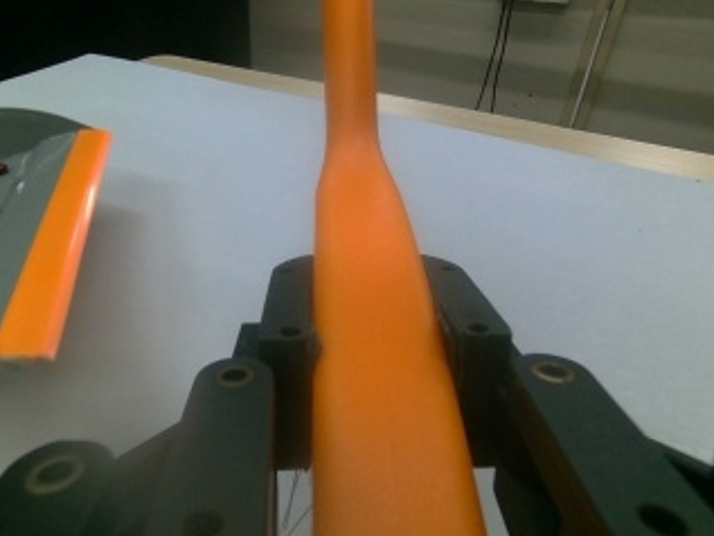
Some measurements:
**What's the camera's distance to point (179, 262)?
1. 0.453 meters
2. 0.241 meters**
2

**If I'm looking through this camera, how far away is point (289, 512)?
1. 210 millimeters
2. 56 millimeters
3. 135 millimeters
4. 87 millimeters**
3

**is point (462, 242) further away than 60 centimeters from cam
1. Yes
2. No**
2

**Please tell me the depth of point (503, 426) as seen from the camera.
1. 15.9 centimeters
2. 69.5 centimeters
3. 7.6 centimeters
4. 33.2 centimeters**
3

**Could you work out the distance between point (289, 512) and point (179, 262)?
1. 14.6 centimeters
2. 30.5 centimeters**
1

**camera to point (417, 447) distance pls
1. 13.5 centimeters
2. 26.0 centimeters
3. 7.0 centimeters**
3

